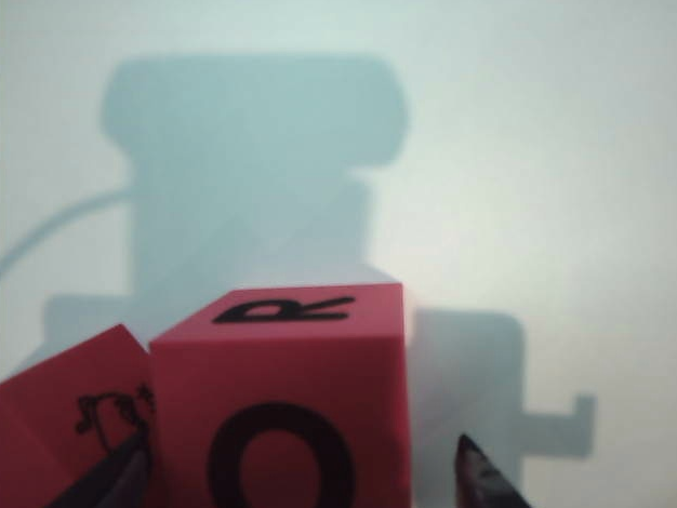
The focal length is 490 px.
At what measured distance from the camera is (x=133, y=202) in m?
0.150

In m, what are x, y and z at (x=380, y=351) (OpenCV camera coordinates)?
(0.008, 0.018, 0.089)

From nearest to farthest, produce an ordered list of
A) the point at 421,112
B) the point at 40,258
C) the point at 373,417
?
the point at 373,417 < the point at 421,112 < the point at 40,258

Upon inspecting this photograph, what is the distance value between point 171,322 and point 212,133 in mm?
59

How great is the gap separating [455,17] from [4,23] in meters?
0.131

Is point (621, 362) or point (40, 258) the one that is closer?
point (621, 362)

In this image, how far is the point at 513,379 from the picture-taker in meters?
0.141

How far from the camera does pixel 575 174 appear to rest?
0.131 metres

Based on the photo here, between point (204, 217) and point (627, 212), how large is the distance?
0.118 meters

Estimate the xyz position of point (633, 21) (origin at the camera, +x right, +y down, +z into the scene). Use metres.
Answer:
(0.075, -0.059, 0.123)

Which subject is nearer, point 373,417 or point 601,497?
point 373,417

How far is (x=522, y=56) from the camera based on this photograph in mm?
128

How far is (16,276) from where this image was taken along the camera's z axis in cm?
15.9

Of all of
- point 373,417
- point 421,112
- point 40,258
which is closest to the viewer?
point 373,417

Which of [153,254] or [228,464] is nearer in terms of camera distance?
[228,464]

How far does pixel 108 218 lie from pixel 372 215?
0.264 ft

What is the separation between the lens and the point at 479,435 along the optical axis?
14.5 cm

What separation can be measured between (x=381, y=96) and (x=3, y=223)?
12.3 cm

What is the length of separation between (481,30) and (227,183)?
0.266 feet

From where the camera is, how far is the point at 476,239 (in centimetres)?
13.7

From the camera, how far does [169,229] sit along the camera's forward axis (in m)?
0.149

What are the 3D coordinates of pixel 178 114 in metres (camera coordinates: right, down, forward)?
(-0.046, -0.041, 0.144)

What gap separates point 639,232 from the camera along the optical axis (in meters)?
0.130
